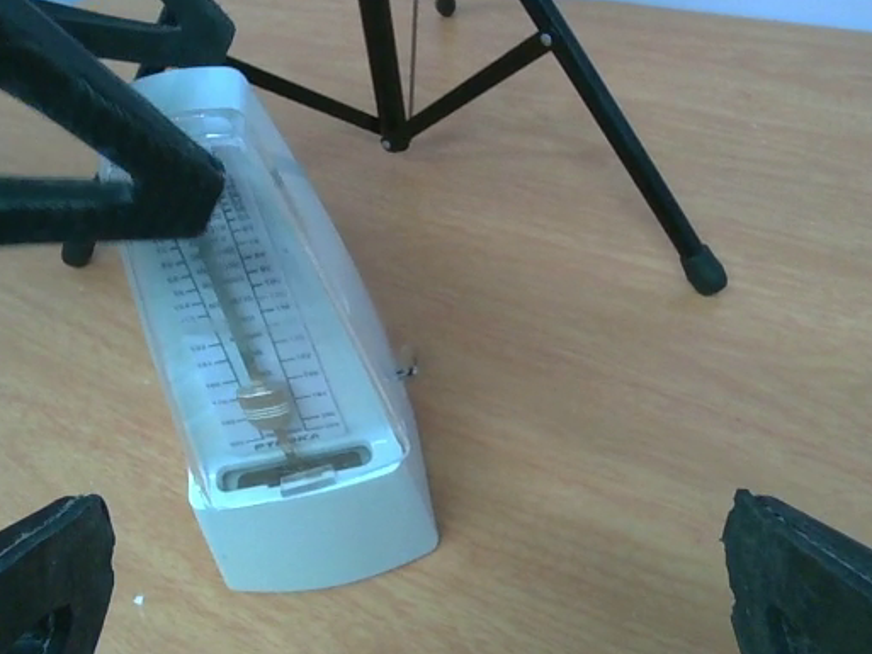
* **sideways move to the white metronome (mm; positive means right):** -44
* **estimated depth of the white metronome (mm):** 206
